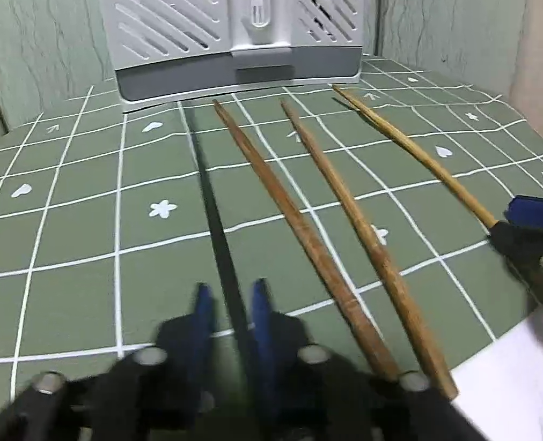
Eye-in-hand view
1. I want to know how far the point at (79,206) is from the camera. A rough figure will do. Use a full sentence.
The camera is separated from the point at (79,206) by 17 cm.
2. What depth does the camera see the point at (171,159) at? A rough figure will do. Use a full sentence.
The point at (171,159) appears at a camera distance of 20 cm.
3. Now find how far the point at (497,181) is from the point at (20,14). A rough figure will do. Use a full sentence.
The distance of the point at (20,14) from the point at (497,181) is about 83 cm.
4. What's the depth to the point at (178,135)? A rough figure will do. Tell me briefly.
The point at (178,135) sits 22 cm from the camera.
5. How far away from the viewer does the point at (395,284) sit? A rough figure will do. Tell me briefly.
The camera depth at the point at (395,284) is 13 cm.
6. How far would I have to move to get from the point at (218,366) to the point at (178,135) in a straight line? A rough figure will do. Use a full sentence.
The point at (218,366) and the point at (178,135) are 17 cm apart.
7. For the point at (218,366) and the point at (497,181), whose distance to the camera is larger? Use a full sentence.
Of the pair the point at (218,366) and the point at (497,181), the one farther out is the point at (497,181).
